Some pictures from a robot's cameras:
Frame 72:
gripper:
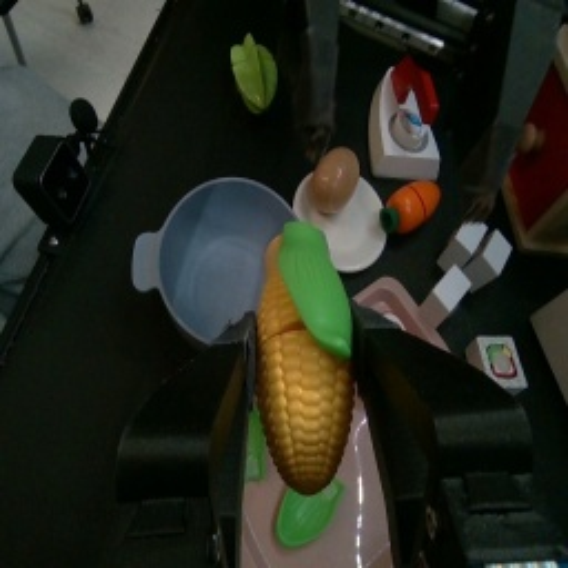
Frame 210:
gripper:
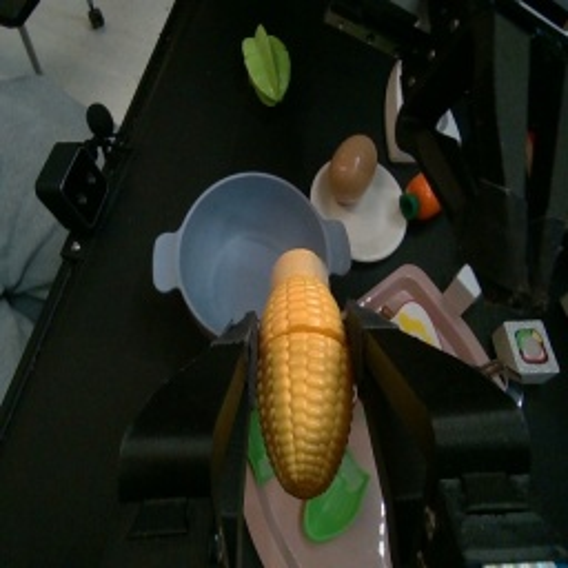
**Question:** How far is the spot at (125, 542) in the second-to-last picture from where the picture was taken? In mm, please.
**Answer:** around 68 mm

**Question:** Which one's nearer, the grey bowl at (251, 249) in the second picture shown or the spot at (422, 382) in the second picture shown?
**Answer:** the spot at (422, 382) in the second picture shown

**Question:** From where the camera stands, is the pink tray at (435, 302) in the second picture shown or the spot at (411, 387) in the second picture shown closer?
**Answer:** the spot at (411, 387) in the second picture shown

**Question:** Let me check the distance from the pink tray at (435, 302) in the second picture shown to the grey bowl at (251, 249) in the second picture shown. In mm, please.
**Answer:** around 184 mm

